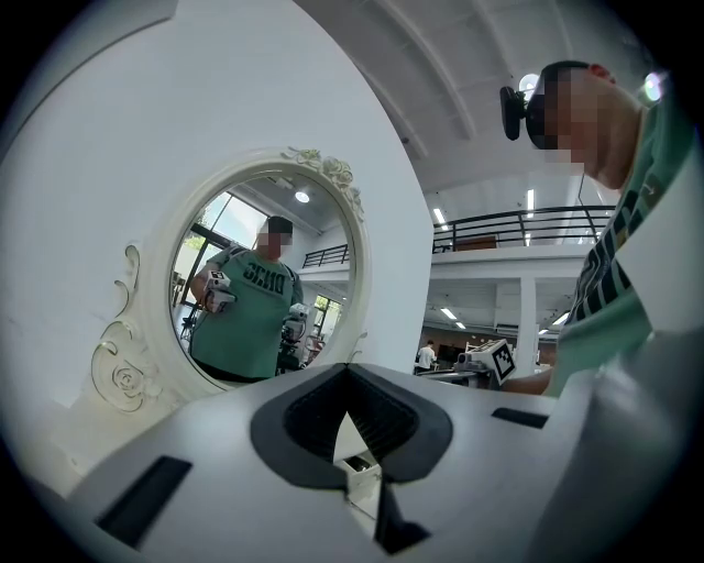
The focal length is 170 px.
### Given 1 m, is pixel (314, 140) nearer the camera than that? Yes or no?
yes

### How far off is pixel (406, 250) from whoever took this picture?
about 78.7 cm

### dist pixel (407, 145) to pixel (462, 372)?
about 524.1 cm

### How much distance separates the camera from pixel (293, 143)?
about 33.9 cm

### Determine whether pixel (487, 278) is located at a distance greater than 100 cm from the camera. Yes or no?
yes

